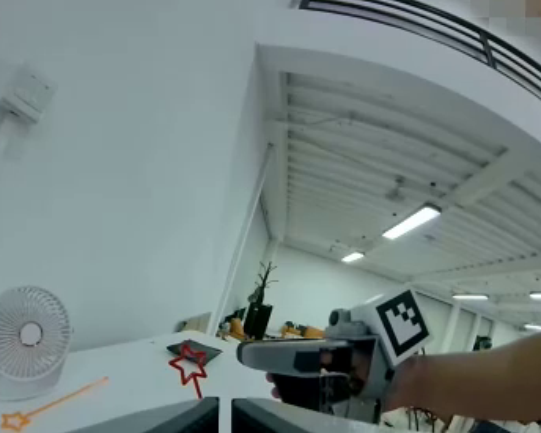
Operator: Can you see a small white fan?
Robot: Yes.
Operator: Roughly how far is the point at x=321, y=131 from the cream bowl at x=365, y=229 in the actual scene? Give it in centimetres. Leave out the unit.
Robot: Not in the image.
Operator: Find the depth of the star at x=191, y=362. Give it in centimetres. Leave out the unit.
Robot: 56.4
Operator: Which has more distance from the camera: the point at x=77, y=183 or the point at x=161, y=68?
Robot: point at x=161, y=68
